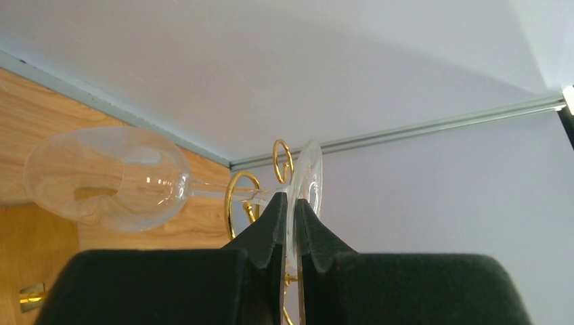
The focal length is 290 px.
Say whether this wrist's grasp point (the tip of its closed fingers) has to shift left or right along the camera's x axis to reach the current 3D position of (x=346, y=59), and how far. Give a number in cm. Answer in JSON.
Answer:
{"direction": "right", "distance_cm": 9.3}

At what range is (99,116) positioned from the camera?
0.486m

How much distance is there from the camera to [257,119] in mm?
679

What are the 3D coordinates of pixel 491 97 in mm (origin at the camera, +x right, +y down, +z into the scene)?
(486, -166, 704)

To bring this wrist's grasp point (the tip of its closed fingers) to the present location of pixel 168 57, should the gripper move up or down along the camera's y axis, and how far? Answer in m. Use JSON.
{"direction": "up", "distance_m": 0.180}

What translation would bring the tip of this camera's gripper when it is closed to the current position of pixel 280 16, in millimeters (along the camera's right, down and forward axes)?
(-15, -215, 235)

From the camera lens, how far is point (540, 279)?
69.5cm

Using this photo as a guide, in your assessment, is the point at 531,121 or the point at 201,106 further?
the point at 531,121

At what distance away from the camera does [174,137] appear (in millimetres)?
684

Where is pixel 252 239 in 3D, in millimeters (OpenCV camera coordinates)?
(-12, 22, 89)

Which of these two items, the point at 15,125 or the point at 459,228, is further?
the point at 459,228

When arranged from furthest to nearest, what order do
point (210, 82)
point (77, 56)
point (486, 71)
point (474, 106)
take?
1. point (474, 106)
2. point (486, 71)
3. point (210, 82)
4. point (77, 56)

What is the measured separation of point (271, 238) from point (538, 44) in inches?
25.79

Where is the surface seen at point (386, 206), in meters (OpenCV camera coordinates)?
(0.268, 0.116, 0.834)

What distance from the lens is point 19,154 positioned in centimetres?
36.1

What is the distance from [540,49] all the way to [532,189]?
38.0 cm

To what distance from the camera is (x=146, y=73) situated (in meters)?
0.466

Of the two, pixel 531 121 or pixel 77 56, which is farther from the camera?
pixel 531 121

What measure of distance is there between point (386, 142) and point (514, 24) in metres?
0.448

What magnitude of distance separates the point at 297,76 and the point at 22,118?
1.316ft

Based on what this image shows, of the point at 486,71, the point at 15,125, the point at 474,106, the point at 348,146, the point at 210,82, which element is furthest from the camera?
the point at 348,146

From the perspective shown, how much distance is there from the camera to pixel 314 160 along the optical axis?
151 millimetres

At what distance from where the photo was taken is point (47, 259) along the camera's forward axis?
13.88 inches

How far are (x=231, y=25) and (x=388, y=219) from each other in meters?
0.657

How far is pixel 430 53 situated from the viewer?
49.8 centimetres

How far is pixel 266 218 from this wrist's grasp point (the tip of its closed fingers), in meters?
0.041

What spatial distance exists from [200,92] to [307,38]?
0.228 metres
